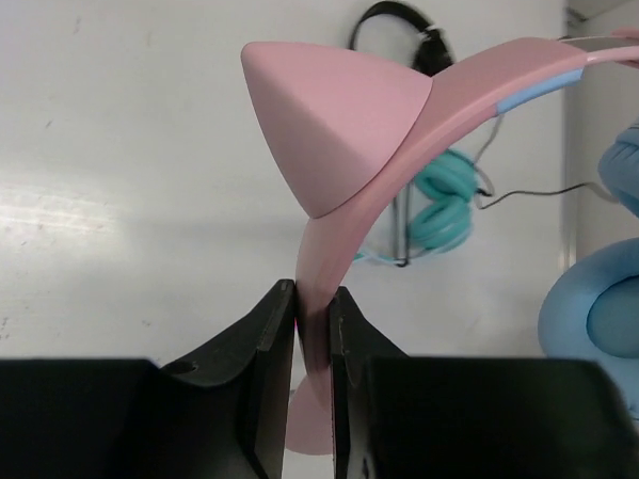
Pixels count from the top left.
What's the camera depth reading for pixel (634,73)?
a) 77.4 centimetres b) 39.8 centimetres
a
From the camera, how far is pixel (152,308)?
a) 43.4 centimetres b) 27.2 centimetres
a
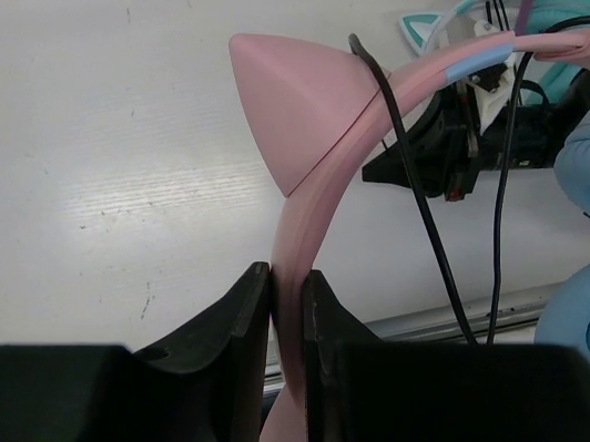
What's the camera depth reading for pixel (252,369)?
a) 10.1 centimetres b) 4.6 centimetres
a
From the camera, how far is pixel (8,111)?
a) 23.9 centimetres b) 45.5 centimetres c) 6.6 centimetres d) 12.5 centimetres
b
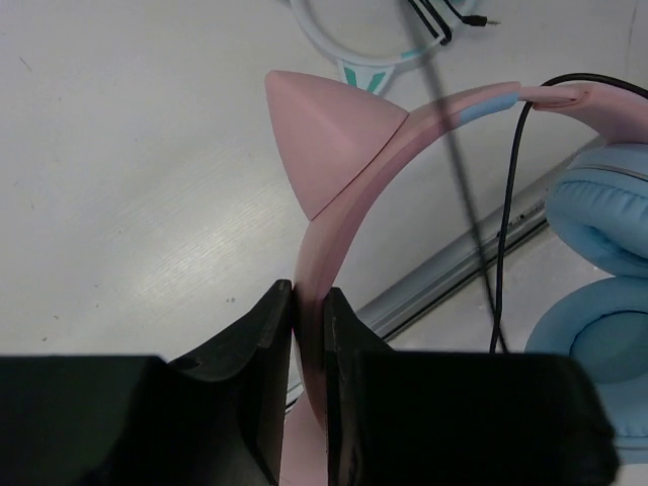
What's the camera depth reading for pixel (362,278)?
a) 27.3 centimetres b) 39.7 centimetres
b
From the camera, how far is pixel (307,51)?
a) 12.0 centimetres b) 37.8 centimetres c) 25.8 centimetres d) 17.6 centimetres
b
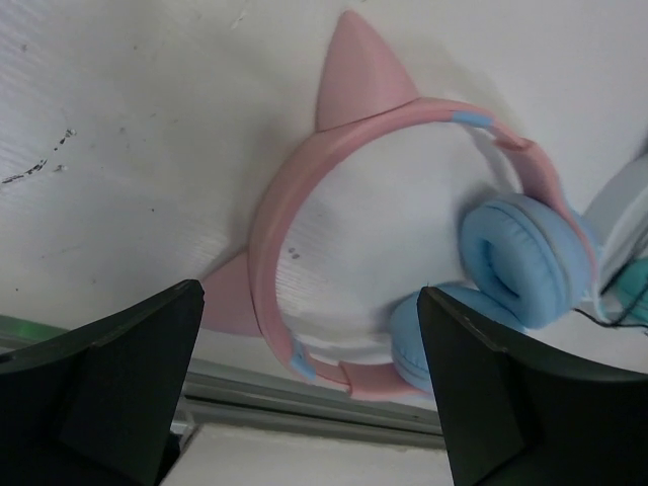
What's the camera depth reading for pixel (279,163)?
a) 19.3 centimetres b) 1.9 centimetres c) 4.1 centimetres d) 8.9 centimetres
a
From the camera, how far is pixel (143,167)?
a) 29.9 centimetres b) 16.8 centimetres c) 95.1 centimetres d) 53.3 centimetres
b
